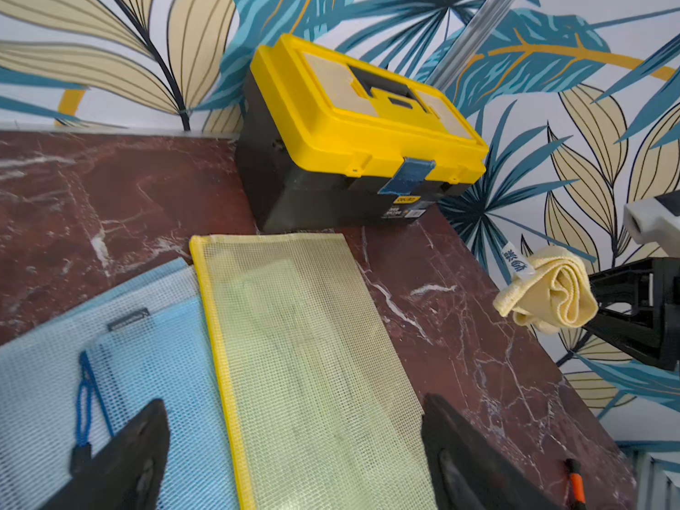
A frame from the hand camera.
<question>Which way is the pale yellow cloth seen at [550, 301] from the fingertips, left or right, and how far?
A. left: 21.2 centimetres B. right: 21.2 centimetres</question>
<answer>B</answer>
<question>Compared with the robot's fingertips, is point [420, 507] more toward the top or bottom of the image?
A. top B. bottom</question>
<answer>B</answer>
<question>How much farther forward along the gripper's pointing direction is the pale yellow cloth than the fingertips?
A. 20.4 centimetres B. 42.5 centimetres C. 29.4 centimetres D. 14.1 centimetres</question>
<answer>D</answer>
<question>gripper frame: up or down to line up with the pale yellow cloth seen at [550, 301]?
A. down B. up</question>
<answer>A</answer>
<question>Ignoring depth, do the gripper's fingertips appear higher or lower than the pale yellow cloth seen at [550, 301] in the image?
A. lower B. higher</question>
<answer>A</answer>
